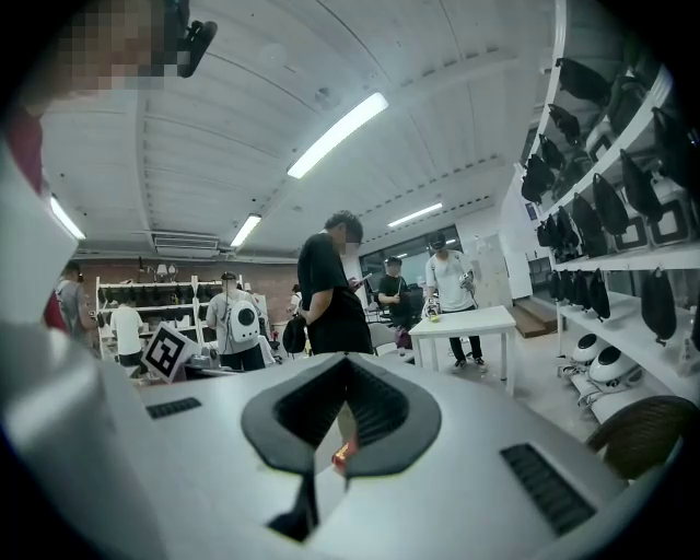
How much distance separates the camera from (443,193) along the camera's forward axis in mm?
3081

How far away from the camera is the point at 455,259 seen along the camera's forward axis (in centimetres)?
159.7

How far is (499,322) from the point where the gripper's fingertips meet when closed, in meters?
1.365

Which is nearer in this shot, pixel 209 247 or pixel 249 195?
pixel 249 195

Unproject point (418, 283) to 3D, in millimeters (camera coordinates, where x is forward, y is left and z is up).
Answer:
(4580, -2000, -311)

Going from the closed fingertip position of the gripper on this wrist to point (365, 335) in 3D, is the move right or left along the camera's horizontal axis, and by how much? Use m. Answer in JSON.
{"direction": "right", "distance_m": 0.093}

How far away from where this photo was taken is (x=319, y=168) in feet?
6.716

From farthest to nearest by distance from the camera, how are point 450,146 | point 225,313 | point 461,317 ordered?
point 450,146, point 225,313, point 461,317

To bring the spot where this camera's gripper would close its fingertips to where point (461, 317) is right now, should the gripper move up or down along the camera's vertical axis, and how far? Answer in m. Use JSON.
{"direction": "down", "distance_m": 0.357}

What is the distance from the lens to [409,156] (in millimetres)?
2017

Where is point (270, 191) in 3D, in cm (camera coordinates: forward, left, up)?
(226.6, 121.7, 125.7)

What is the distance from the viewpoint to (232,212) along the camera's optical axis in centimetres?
247.3

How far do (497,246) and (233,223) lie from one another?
5.834 m

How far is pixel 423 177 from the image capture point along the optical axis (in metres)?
2.530

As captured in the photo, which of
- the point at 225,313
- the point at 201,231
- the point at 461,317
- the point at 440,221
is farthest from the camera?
the point at 440,221

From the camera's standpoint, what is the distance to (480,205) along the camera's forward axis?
3515 millimetres

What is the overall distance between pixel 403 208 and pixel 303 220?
7.159 feet

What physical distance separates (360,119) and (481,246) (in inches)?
152.99

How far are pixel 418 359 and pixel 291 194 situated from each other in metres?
2.808

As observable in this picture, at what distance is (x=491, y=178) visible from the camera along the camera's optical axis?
8.333 ft

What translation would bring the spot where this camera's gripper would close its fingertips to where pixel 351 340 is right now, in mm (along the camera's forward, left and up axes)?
(670, -18, -279)

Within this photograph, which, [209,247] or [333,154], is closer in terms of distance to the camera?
[333,154]

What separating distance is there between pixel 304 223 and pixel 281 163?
1.787 meters

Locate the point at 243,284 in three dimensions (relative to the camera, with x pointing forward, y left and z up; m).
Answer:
(3.847, 2.746, -0.307)

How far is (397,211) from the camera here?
3.548 metres

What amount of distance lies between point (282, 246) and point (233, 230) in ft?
5.370

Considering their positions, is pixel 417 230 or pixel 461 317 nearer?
pixel 461 317
